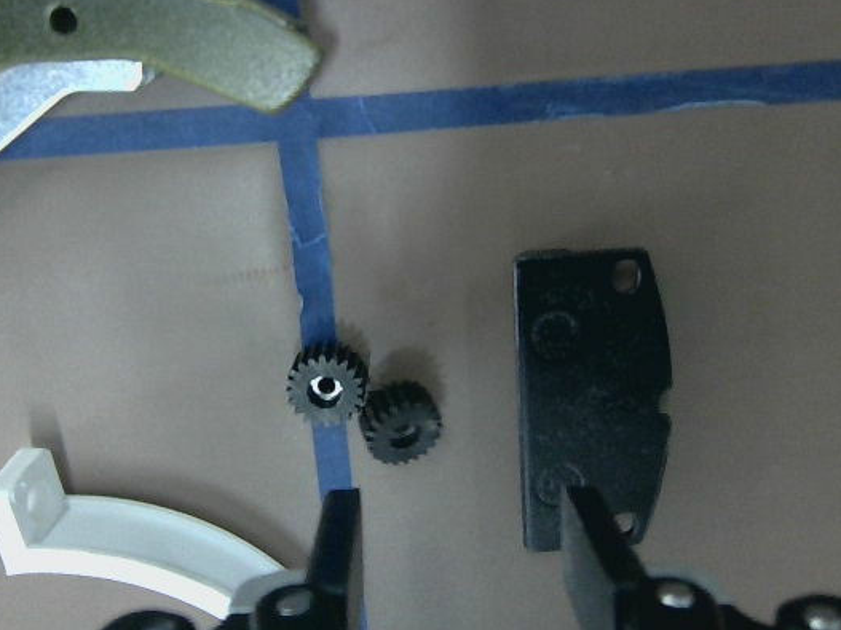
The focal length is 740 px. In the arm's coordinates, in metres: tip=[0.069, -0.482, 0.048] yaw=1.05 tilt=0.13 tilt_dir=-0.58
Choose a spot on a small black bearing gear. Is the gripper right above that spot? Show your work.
Small black bearing gear: at (401, 418)
Going straight down, the gripper lands at: (449, 423)
Error right in the image: about -0.013 m
Error up in the image: about 0.005 m
Image right, in the arm's axes = (cos(yaw), sin(yaw)) = (cos(1.05), sin(1.05)) = (0.498, 0.867)
Image up, in the arm's axes = (-sin(yaw), cos(yaw)) = (-0.867, 0.498)
Move = error right * image right + error up * image up = -0.013 * (0.498, 0.867) + 0.005 * (-0.867, 0.498) = (-0.011, -0.009) m
Goal = tip + move = (0.069, -0.482) + (-0.011, -0.009) = (0.058, -0.491) m
Length of the move = sqrt((-0.011)^2 + (-0.009)^2) = 0.014 m
Lined up (within 0.02 m)? 0.014 < 0.02, so yes
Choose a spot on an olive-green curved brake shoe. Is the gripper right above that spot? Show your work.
Olive-green curved brake shoe: at (10, 23)
Going straight down, the gripper lands at: (449, 423)
Error right in the image: about -0.099 m
Error up in the image: about 0.109 m
Image right, in the arm's axes = (cos(yaw), sin(yaw)) = (cos(1.05), sin(1.05)) = (0.498, 0.867)
Image up, in the arm's axes = (-sin(yaw), cos(yaw)) = (-0.867, 0.498)
Move = error right * image right + error up * image up = -0.099 * (0.498, 0.867) + 0.109 * (-0.867, 0.498) = (-0.144, -0.032) m
Goal = tip + move = (0.069, -0.482) + (-0.144, -0.032) = (-0.075, -0.514) m
Length of the move = sqrt((-0.144)^2 + (-0.032)^2) = 0.148 m
Lined up (within 0.02 m)? 0.148 >= 0.02, so no
